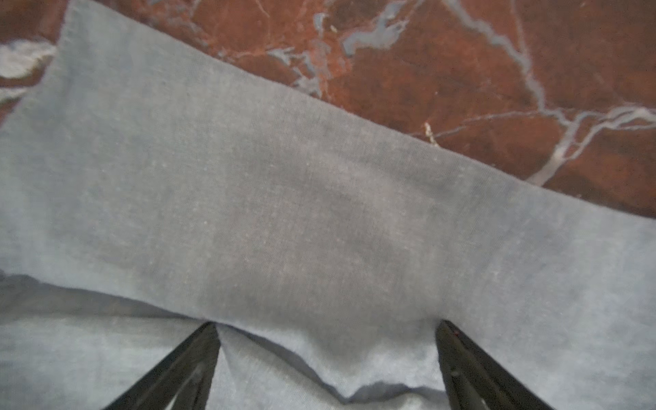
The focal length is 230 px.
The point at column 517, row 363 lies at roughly 0.096 meters from the camera.
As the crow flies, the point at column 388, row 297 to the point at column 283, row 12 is 0.107 meters.
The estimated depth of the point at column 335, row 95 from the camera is 0.083 meters.
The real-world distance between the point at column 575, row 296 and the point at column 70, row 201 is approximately 0.204 meters.
